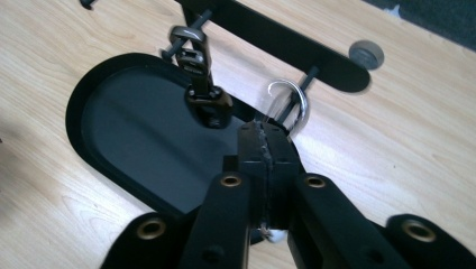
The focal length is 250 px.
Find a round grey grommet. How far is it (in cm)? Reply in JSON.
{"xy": [366, 54], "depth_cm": 33.9}
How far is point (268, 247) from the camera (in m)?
0.272
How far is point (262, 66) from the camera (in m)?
0.338
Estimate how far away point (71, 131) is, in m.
0.296
